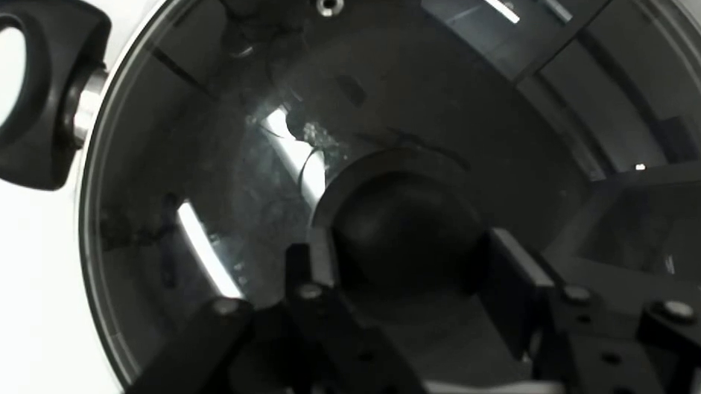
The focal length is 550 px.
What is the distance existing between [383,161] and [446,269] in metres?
0.039

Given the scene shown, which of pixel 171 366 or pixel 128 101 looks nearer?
pixel 171 366

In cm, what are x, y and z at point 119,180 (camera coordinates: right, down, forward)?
(-9.5, -0.7, 21.9)

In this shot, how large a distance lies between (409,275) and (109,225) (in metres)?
0.130

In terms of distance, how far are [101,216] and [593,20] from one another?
0.208 meters

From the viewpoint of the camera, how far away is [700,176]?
21.5cm

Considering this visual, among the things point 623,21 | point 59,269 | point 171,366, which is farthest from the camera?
point 59,269

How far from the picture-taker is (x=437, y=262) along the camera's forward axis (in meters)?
0.161

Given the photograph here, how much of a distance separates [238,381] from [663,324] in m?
0.090

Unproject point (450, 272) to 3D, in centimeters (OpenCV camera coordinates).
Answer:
(2.9, 2.2, 16.2)

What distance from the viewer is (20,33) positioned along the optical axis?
0.233m

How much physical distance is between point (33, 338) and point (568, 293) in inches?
13.76

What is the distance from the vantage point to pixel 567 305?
12.7 centimetres

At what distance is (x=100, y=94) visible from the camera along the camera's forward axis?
21.4cm

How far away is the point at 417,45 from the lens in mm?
230

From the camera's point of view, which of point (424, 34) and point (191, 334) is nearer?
point (191, 334)

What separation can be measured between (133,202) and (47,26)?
0.080 m

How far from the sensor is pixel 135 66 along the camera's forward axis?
0.214m

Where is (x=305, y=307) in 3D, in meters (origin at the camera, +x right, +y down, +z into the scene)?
(-0.010, 0.024, 0.119)

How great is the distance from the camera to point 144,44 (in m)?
0.213

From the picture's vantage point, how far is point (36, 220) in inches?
13.45

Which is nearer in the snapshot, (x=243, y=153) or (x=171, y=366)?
(x=171, y=366)

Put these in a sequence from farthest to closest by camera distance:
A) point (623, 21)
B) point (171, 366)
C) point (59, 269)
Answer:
point (59, 269), point (623, 21), point (171, 366)
